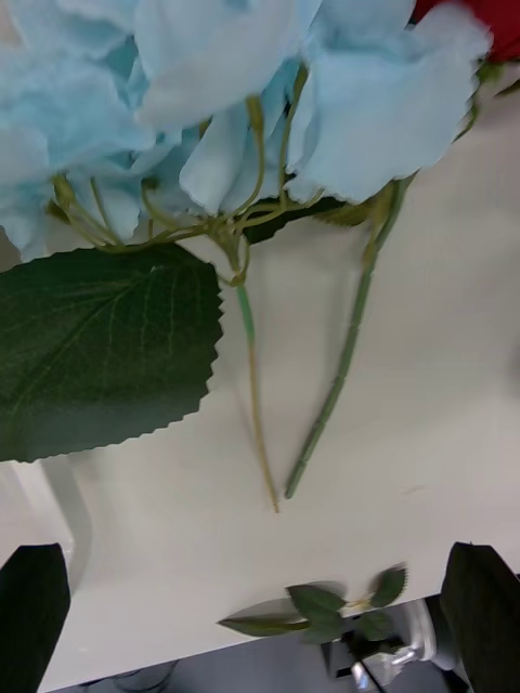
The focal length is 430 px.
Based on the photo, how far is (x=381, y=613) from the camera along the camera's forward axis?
0.370 metres

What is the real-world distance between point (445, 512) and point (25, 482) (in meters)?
0.291

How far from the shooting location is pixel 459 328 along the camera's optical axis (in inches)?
9.58

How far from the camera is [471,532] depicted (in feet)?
1.127

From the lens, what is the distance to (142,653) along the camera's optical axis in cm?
34.5

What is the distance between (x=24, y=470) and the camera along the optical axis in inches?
7.54

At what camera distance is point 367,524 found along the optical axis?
0.314m

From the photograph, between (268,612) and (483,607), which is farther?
(268,612)

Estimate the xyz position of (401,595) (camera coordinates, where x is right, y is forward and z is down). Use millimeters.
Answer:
(126, 370, 219)

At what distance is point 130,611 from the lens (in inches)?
12.43

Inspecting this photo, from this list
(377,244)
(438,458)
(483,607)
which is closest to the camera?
(483,607)

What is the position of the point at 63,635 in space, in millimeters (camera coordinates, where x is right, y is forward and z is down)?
(-146, 316, 217)

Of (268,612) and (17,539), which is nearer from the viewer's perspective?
(17,539)

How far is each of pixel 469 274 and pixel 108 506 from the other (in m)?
0.250

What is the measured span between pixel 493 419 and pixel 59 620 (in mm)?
277

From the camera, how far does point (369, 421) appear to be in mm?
265

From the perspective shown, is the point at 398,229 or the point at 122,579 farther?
the point at 122,579

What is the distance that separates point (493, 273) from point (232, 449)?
0.178m

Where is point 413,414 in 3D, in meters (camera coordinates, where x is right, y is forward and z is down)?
(0.099, 0.269, 0.043)

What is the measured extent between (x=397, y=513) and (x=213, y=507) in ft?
0.455

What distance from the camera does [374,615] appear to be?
1.207 ft

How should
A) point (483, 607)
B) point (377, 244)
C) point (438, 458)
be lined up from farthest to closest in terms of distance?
point (438, 458) → point (377, 244) → point (483, 607)

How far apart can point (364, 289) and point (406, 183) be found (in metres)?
0.053
